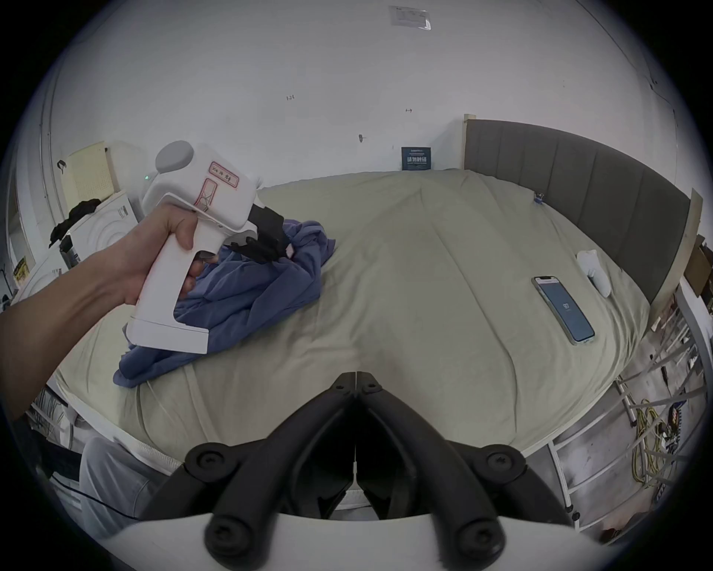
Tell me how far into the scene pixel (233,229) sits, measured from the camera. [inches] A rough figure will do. 7 inches
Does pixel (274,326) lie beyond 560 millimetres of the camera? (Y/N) N
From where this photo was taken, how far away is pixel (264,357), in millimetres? 229 millimetres
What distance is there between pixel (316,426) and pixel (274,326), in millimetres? 220 millimetres
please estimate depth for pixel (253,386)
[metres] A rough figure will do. 0.20 metres
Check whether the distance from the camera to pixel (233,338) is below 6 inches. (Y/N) N
